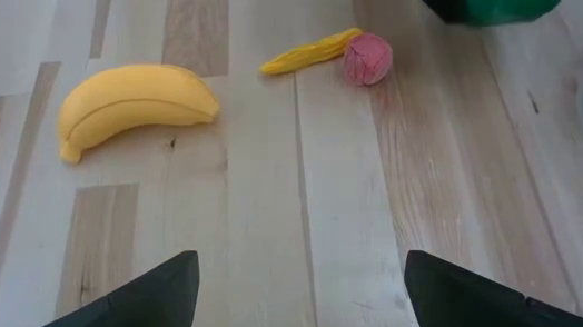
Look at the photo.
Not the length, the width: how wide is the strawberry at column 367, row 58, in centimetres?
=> I'd put it at 2.7 centimetres.
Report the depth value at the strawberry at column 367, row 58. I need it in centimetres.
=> 20.6 centimetres.
